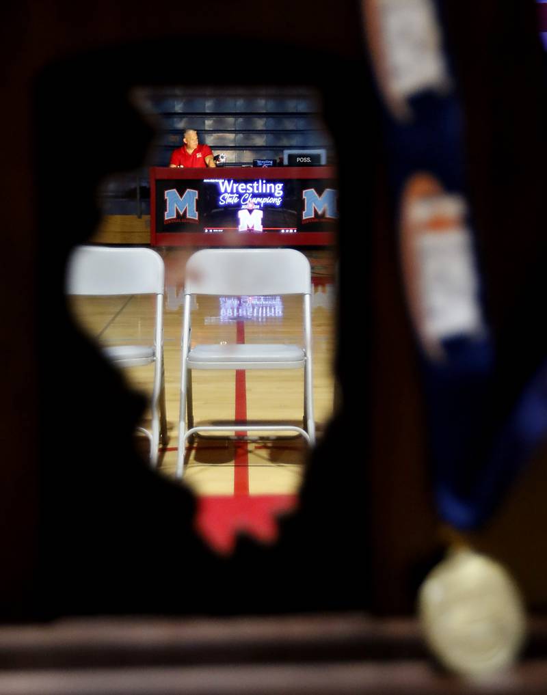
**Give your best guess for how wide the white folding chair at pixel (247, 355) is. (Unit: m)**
0.44m.

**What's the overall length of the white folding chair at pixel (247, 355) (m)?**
0.82m.

